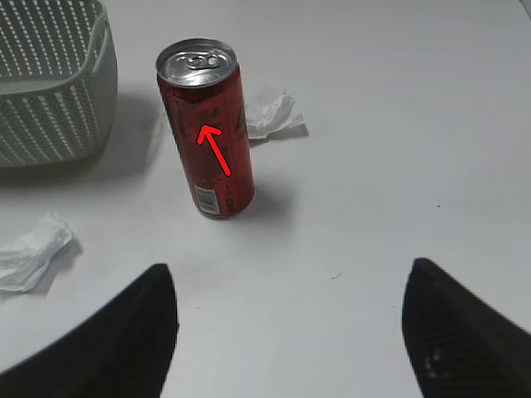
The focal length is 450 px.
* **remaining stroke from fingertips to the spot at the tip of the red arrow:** 0.209 meters
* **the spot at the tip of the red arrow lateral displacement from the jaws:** 0.057 meters to the left
